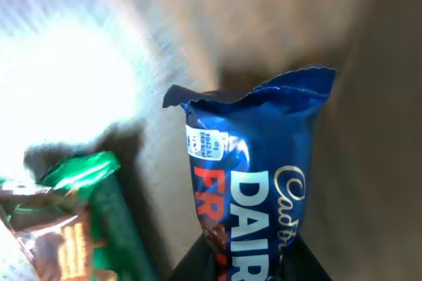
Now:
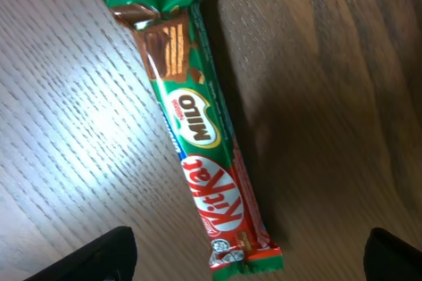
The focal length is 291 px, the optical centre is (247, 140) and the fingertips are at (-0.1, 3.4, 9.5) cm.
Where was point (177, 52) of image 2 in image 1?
[75, 254]
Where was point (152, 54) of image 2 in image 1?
[39, 257]
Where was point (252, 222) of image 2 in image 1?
out of view
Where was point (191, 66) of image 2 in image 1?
[96, 268]
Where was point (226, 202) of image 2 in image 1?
out of view
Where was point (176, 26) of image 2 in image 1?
[72, 225]
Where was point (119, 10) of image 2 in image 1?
out of view
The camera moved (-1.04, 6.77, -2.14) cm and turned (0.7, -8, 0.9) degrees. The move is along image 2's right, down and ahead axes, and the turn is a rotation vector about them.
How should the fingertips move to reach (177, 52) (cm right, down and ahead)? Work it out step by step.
Same point in image 1: (75, 254)
Lens distortion: small
Corrected for the turn = (75, 254) rotated by (-0.7, 8, -0.9) degrees = (127, 252)
Disparity in y = 252 - 52 = 200 px
Pixels from centre = 252 - 140 = 112 px
Depth = (focal length · move down - pixels from centre · move ahead) / disparity = (291 · 6.77 - 112 · (-2.14)) / 200 = (1970.07 - (-239.68)) / 200 = 2209.75 / 200 = 11.0 cm
Right of the camera = (x - centre x) · depth / focal length = (177 - 247) · 11.0 / 291 = -2.6 cm
Down from the camera = (y - centre y) · depth / focal length = (52 - 140) · 11.0 / 291 = -3.3 cm
Offset = (right, down, depth) - fingertips = (-2.6, -3.3, 11.0) - (-0.1, 3.4, 9.5) = (-2.5, -6.7, 1.5) cm
Between the fingers? no
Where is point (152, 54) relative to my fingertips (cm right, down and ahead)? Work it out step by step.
Same point in image 1: (39, 257)
Lens distortion: small
Corrected for the turn = (39, 257) rotated by (-0.7, 8, -0.9) degrees = (96, 254)
Disparity in y = 254 - 54 = 200 px
Pixels from centre = 254 - 140 = 114 px
Depth = (focal length · move down - pixels from centre · move ahead) / disparity = (291 · 6.77 - 114 · (-2.14)) / 200 = (1970.07 - (-243.96)) / 200 = 2214.03 / 200 = 11.1 cm
Right of the camera = (x - centre x) · depth / focal length = (152 - 247) · 11.1 / 291 = -3.6 cm
Down from the camera = (y - centre y) · depth / focal length = (54 - 140) · 11.1 / 291 = -3.3 cm
Offset = (right, down, depth) - fingertips = (-3.6, -3.3, 11.1) - (-0.1, 3.4, 9.5) = (-3.5, -6.7, 1.6) cm
Between the fingers? no
